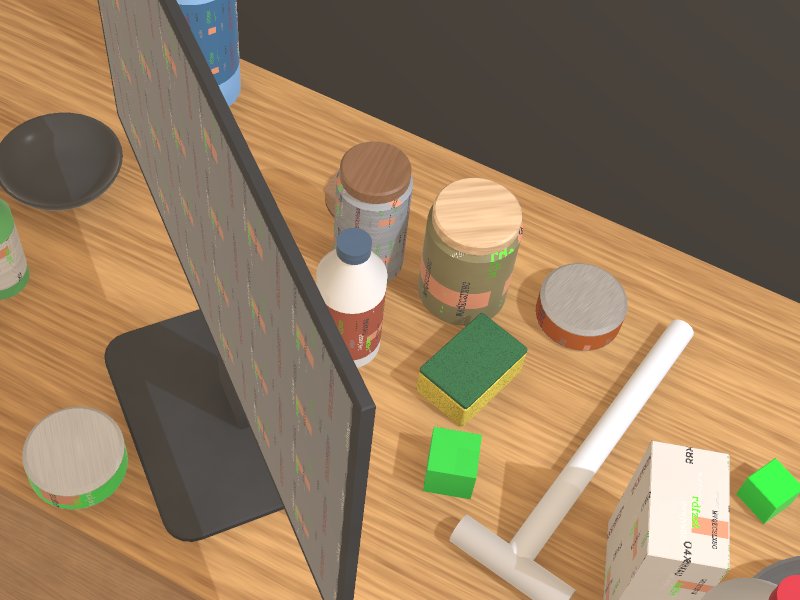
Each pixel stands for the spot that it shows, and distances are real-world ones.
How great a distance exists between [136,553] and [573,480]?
1.244 feet

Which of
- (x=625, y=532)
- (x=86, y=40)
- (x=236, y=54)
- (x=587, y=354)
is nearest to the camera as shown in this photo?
(x=625, y=532)

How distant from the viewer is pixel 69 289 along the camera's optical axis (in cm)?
114.6

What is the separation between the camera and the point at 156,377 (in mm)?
1087

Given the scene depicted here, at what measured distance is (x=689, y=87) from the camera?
144.3cm

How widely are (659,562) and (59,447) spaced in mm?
504

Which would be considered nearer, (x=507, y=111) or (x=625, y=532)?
(x=625, y=532)

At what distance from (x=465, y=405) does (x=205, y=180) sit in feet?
1.240

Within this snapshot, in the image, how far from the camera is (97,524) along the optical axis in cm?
101.4

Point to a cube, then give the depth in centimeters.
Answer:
(769,490), 104.0 centimeters

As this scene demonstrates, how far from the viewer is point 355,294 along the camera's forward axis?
1026mm

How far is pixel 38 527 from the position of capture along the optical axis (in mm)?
1681

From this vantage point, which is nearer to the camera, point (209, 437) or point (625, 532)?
point (625, 532)

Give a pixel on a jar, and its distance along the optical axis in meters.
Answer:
[375,199], 1.061 meters

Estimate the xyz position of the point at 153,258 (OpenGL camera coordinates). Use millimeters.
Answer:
(-243, 41, -1174)

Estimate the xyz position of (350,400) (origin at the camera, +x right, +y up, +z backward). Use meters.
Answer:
(-0.024, -0.050, -0.589)

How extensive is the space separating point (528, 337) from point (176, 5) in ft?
1.792

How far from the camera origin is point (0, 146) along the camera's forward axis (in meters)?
1.200

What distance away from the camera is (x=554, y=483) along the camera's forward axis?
1.046m
